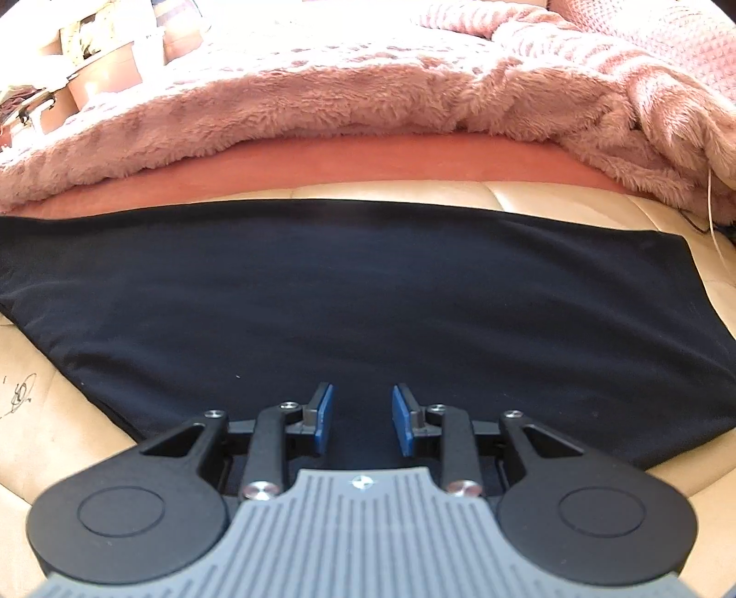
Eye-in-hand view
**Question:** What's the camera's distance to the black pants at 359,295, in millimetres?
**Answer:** Approximately 206 millimetres

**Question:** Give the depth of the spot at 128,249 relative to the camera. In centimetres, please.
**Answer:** Approximately 27.0 centimetres

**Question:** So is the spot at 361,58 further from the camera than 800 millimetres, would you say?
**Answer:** No

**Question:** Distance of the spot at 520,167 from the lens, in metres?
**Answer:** Approximately 0.322 metres

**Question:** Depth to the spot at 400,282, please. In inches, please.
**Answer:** Approximately 8.3 inches

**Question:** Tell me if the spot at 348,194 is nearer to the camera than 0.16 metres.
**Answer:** No

